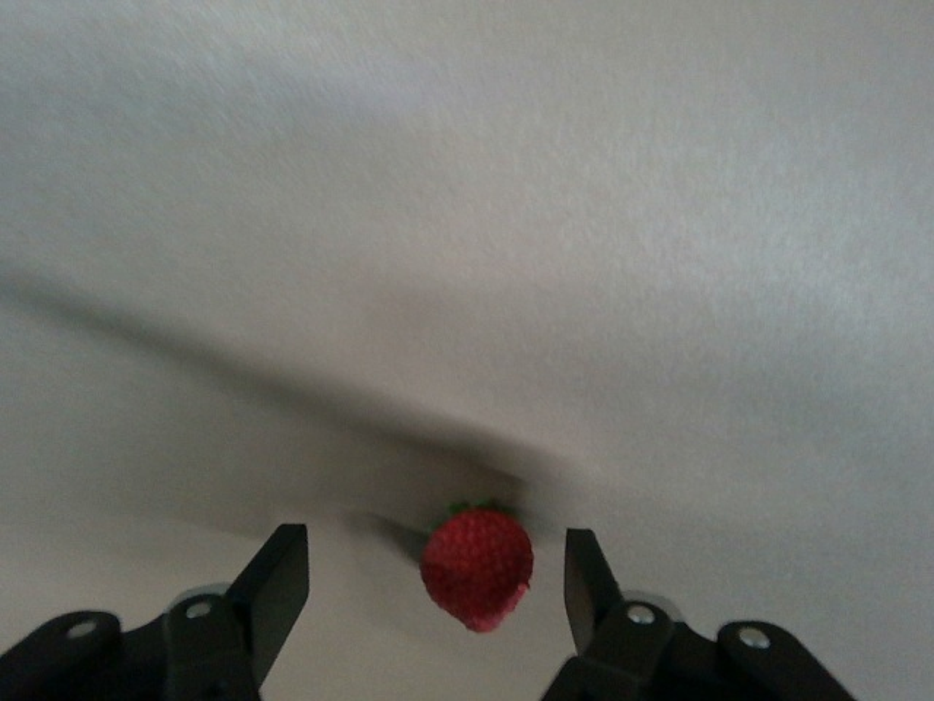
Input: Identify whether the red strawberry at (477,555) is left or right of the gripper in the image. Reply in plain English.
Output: Going by the photo, right.
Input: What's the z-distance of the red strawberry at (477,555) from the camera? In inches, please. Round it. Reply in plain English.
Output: It's 6 in away.
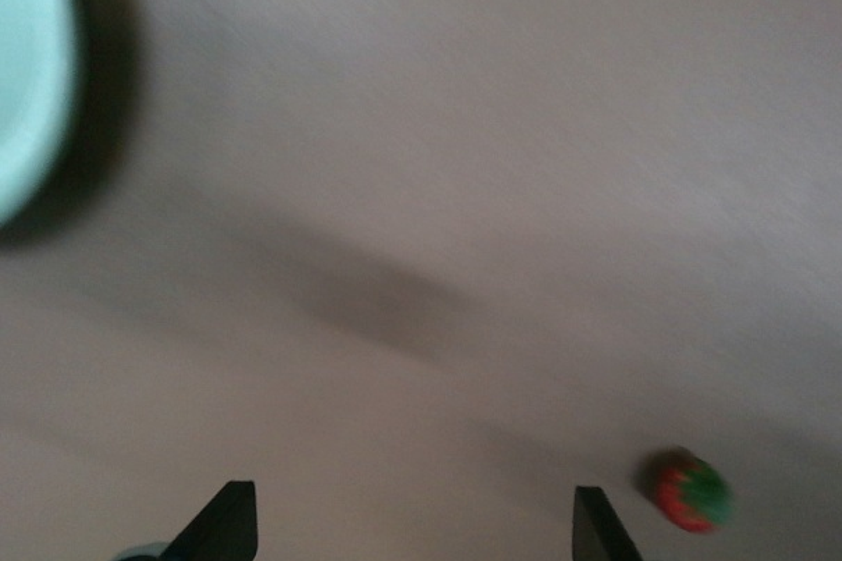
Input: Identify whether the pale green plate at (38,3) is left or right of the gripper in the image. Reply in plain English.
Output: Going by the photo, left.
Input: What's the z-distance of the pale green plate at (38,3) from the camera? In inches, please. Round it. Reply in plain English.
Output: It's 8 in away.
